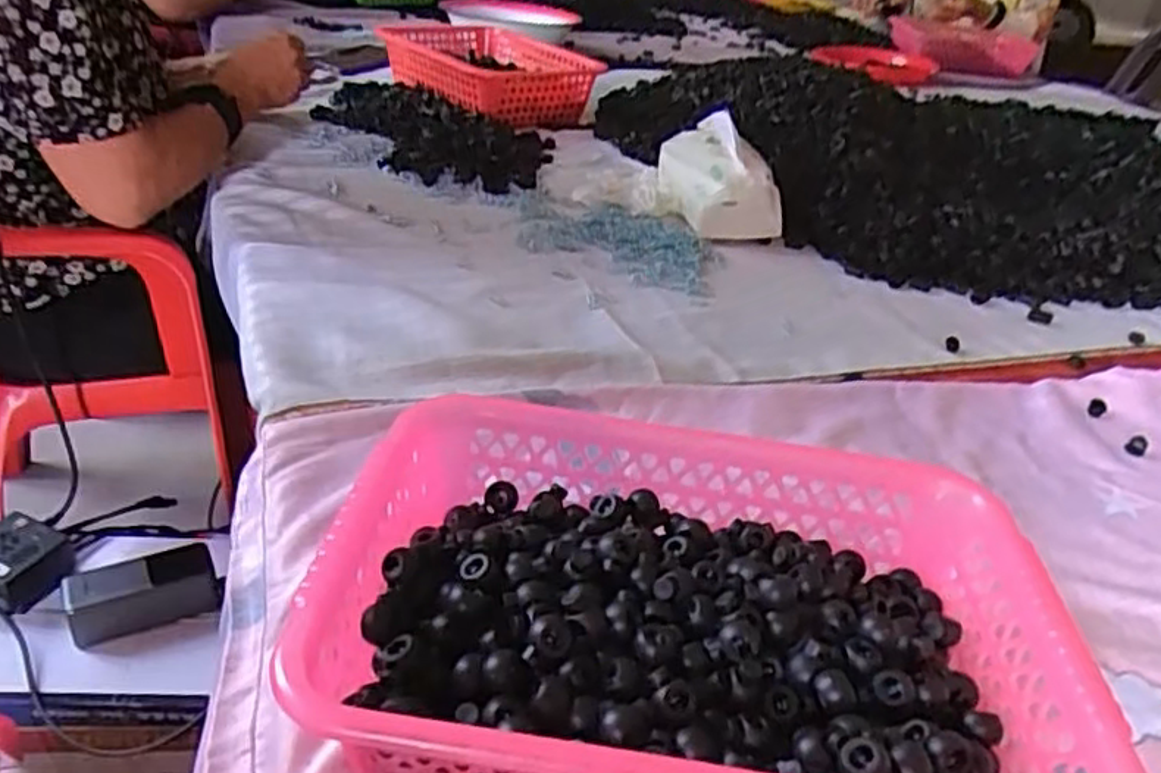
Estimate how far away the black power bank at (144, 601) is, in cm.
81.9
